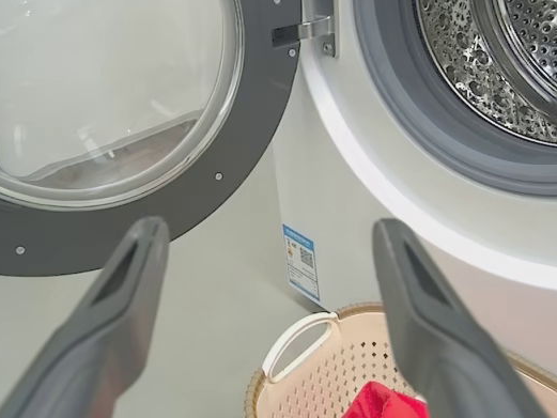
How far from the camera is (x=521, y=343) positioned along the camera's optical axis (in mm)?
479

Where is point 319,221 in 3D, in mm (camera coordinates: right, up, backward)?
(44, -14, -631)

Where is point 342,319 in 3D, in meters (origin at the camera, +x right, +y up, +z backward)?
(0.063, -0.114, -0.547)

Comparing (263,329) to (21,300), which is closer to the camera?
(263,329)

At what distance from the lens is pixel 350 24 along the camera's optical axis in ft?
1.687

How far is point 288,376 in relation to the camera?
0.503m

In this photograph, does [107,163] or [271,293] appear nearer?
[107,163]

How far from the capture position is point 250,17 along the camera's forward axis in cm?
47.5

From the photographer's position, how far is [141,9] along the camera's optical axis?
16.08 inches

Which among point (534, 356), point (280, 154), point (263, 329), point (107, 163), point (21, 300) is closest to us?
point (107, 163)

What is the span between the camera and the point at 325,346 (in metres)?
0.544

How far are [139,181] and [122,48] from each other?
10.9 cm

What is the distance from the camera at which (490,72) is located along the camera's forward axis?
0.535m

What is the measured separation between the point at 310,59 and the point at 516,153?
0.738 ft

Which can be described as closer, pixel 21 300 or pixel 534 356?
pixel 534 356

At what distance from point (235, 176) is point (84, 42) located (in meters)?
0.190

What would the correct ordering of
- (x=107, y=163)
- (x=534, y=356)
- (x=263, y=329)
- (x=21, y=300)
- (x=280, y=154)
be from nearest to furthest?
(x=107, y=163)
(x=534, y=356)
(x=280, y=154)
(x=263, y=329)
(x=21, y=300)

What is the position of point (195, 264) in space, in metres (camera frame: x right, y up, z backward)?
(-0.154, -0.095, -0.912)

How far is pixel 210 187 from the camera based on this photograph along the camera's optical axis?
510mm

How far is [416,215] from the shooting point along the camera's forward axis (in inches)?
20.57

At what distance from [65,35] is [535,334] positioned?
459 mm

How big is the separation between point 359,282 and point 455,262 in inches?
5.91

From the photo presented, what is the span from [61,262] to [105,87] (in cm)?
16.2
